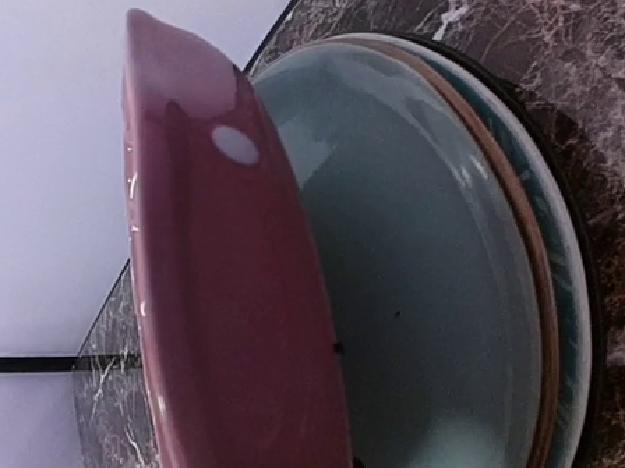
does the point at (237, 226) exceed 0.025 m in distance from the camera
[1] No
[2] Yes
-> 2
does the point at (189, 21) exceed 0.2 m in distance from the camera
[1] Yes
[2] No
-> 1
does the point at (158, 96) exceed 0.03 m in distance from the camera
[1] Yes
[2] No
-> 1
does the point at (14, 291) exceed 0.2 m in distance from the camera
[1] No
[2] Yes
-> 2
